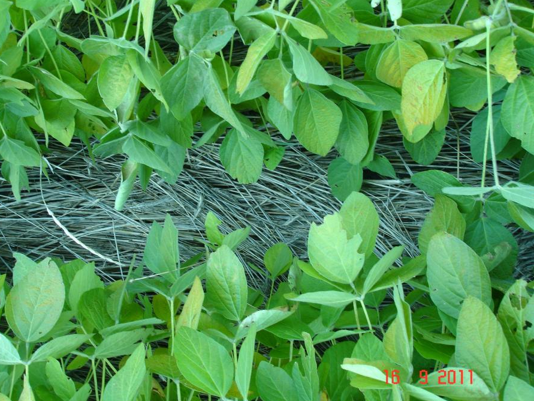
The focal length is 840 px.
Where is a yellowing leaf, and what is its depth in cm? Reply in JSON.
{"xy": [422, 98], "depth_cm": 95.9}
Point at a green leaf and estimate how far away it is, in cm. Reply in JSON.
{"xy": [482, 343], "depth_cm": 77.9}
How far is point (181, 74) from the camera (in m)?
0.962
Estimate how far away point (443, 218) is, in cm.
102.8
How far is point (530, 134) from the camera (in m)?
1.008
